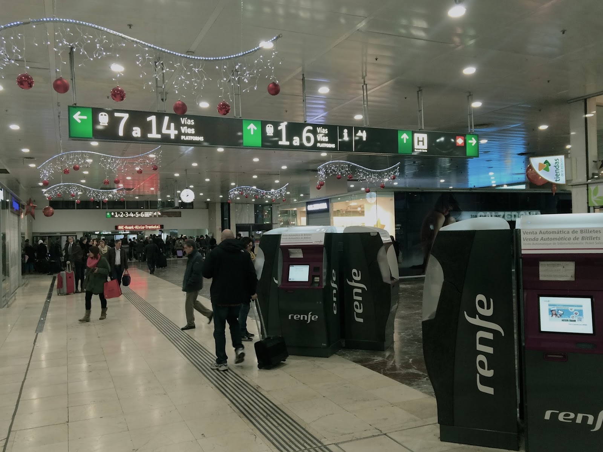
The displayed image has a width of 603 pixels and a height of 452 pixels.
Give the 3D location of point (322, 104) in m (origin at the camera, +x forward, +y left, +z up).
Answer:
(9.96, -0.46, 2.64)

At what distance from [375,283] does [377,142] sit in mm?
3037

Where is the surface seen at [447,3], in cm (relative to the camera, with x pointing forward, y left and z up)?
(561, -179, 273)

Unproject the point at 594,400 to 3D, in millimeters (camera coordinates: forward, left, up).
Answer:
(2773, -1779, -1057)

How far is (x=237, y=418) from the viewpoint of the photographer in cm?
388

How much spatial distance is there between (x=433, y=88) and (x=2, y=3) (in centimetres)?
715

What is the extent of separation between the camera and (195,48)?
6.57 metres

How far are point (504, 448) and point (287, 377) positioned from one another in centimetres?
236

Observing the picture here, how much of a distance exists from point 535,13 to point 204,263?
5.30m

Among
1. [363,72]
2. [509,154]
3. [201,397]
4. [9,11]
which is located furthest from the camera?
[509,154]

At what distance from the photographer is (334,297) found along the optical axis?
5.92m

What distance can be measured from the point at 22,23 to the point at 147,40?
174cm

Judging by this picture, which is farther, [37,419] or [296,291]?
[296,291]

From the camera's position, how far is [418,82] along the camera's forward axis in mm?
8617

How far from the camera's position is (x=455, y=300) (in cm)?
332

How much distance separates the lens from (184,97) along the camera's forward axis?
8820 mm

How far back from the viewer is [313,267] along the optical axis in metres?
5.77

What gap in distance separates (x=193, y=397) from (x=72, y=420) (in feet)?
3.45

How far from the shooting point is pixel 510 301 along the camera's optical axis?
3.18 metres

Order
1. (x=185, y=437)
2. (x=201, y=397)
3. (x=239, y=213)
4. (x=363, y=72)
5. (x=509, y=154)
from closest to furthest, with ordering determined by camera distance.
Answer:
(x=185, y=437), (x=201, y=397), (x=363, y=72), (x=509, y=154), (x=239, y=213)

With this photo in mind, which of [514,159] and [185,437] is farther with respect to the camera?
[514,159]

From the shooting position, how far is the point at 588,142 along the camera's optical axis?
33.5 feet

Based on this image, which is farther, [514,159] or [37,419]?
[514,159]
